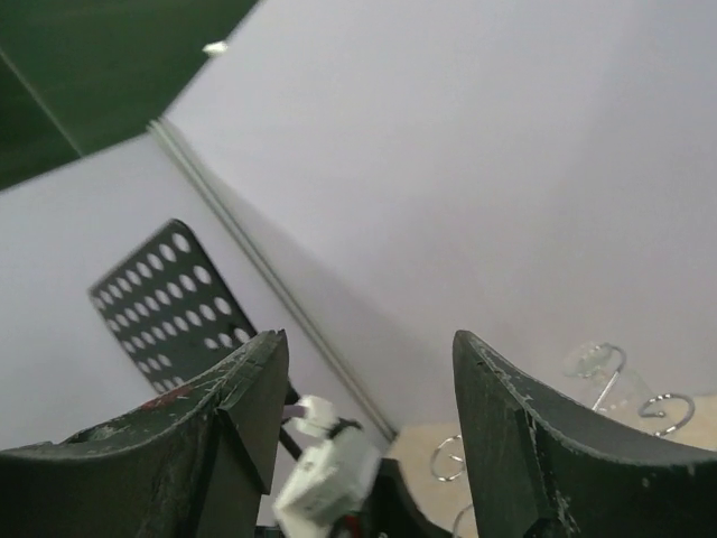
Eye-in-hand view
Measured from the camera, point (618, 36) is 583 millimetres away.
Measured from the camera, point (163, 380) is 807 millimetres away.
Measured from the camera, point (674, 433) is 748 millimetres away.
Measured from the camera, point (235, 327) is 578 millimetres away.
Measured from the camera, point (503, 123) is 714 millimetres away.
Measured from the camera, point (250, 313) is 1104 millimetres away.
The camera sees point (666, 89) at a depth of 587 millimetres.
